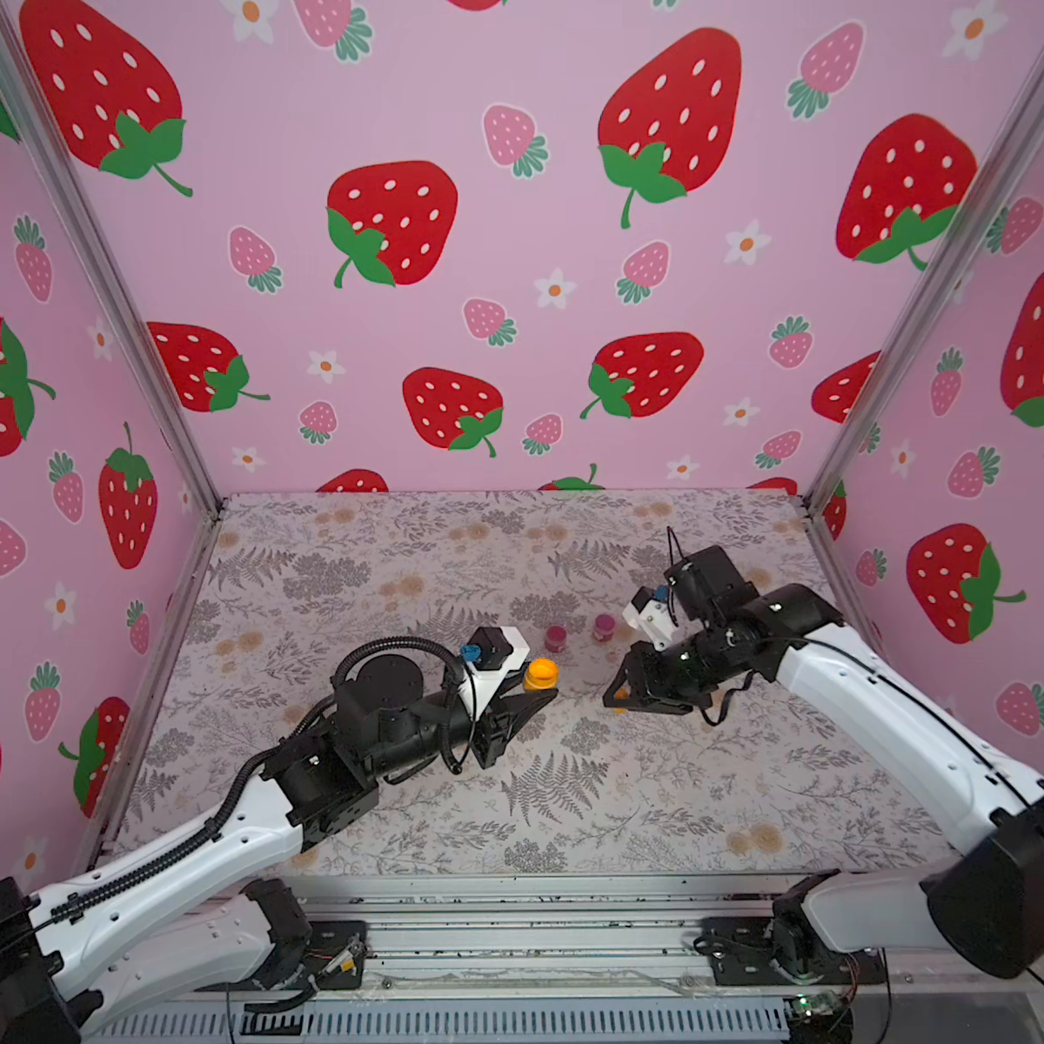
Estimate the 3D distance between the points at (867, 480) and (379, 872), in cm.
104.7
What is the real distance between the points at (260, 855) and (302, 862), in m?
0.370
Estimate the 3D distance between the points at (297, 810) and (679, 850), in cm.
55.0
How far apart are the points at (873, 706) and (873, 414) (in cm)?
78.8
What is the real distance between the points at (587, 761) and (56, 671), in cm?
72.2
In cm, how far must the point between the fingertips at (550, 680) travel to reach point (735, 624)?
19.7
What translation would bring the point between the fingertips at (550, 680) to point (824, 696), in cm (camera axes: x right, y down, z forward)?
21.0, -1.5, -14.6
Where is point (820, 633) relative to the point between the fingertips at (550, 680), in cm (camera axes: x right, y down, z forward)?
21.6, -6.4, -12.9
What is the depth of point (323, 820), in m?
0.527
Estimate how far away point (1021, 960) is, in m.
0.416
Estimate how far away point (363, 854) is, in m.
0.831
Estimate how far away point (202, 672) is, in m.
1.004
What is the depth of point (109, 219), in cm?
86.1
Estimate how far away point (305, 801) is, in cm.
52.4
